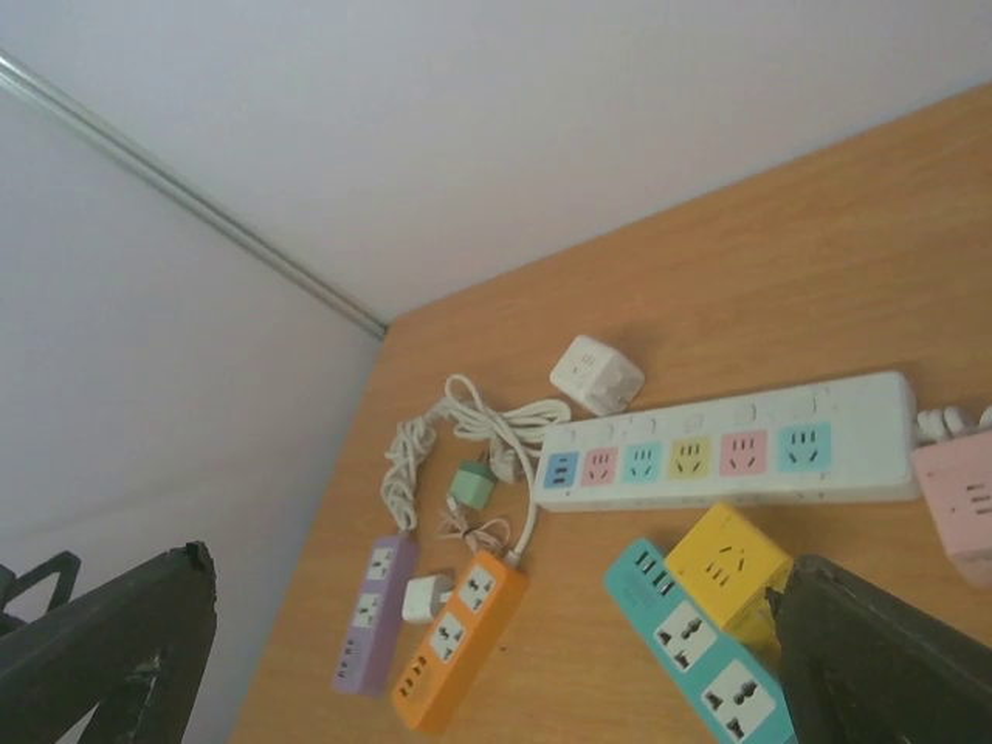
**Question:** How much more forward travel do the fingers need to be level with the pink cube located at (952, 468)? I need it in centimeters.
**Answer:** The axial distance from the jaws to the pink cube located at (952, 468) is 19.0 centimeters.

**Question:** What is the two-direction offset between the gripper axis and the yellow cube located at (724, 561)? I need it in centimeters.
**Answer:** The sideways and vertical offset from the gripper's axis to the yellow cube located at (724, 561) is 14.0 centimeters to the right and 19.7 centimeters down.

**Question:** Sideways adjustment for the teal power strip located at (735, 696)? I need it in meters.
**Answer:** The lateral shift required before the jaws line up with the teal power strip located at (735, 696) is 0.142 meters to the right.

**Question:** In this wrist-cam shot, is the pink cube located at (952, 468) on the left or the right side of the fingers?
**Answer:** To line up with the pink cube located at (952, 468), the gripper must shift right.

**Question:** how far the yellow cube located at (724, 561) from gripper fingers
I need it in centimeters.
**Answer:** The yellow cube located at (724, 561) sits 32.2 centimeters from the gripper's fingertips.

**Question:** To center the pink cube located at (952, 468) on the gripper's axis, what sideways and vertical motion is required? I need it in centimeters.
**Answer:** The sideways and vertical offset from the gripper's axis to the pink cube located at (952, 468) is 23.7 centimeters to the right and 11.2 centimeters down.

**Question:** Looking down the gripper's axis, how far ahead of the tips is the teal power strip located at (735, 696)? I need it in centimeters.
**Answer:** Depth-wise, along the approach, the teal power strip located at (735, 696) lies in front of the fingers by 16.6 centimeters.

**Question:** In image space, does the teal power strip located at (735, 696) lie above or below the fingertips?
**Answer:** In the photo, the teal power strip located at (735, 696) is below the fingertips.

